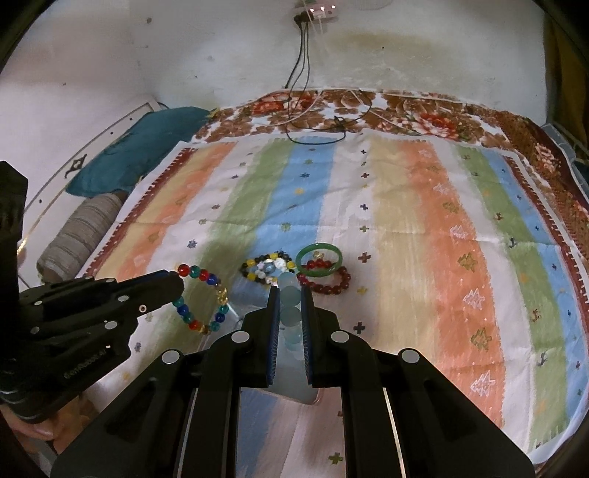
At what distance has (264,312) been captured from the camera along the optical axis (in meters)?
0.094

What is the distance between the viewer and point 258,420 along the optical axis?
0.668ft

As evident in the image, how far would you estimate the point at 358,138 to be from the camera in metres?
0.599

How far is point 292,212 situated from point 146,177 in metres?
0.593

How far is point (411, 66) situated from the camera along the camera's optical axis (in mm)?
604

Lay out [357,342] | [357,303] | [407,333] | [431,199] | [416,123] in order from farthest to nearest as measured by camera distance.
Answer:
1. [416,123]
2. [431,199]
3. [357,303]
4. [407,333]
5. [357,342]

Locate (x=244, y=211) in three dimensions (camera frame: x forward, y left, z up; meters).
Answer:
(0.467, 0.103, 0.061)

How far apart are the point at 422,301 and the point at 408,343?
68mm

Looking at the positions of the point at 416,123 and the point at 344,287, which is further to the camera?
the point at 416,123

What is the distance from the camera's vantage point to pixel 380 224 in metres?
0.377

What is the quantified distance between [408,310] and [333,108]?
2.530ft

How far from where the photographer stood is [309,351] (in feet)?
0.243

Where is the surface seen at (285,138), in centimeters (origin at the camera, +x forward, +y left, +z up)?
(67.8, 2.9, 33.0)

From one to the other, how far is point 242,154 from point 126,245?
42.5 centimetres

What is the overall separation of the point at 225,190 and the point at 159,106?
97.2cm

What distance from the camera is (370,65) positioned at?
0.659m

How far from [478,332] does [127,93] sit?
154.8cm

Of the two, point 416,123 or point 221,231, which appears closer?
point 221,231

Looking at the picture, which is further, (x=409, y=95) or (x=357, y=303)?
(x=409, y=95)

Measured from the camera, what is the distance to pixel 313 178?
0.506 meters

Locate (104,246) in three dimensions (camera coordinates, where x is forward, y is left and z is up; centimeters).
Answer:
(48.4, 54.7, -1.7)

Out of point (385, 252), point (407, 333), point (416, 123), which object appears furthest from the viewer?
point (416, 123)

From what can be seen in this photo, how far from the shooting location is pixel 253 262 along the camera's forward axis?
37.1cm
